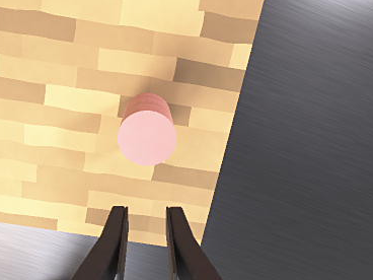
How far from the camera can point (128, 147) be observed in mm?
215

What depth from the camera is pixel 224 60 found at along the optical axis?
261mm

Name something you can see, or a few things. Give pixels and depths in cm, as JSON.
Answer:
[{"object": "cylinder", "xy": [147, 130], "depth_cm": 21.1}]

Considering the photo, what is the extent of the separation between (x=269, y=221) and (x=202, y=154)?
122 millimetres

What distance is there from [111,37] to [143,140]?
109 mm

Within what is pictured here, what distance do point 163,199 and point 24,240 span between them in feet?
0.605

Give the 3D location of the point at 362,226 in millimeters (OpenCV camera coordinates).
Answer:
(204, 99, 367)

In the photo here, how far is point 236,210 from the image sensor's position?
33.6 cm

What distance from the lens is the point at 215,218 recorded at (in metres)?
0.337

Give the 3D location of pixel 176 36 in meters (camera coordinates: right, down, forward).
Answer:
(-0.011, -0.103, 0.244)

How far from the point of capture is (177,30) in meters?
0.242

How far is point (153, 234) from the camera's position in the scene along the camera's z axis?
13.17 inches

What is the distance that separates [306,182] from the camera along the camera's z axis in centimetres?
33.2

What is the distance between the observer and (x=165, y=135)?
21.5cm
